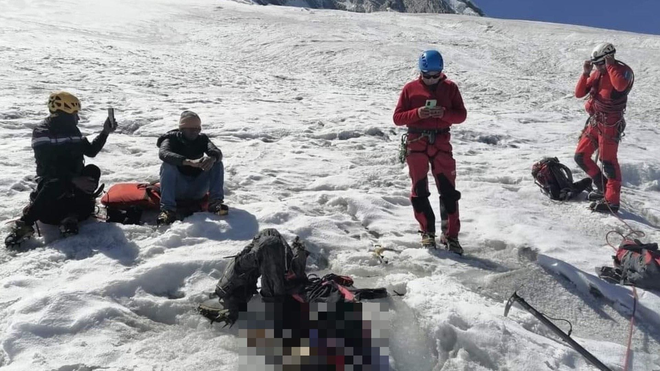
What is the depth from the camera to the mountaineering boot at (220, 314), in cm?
392.2
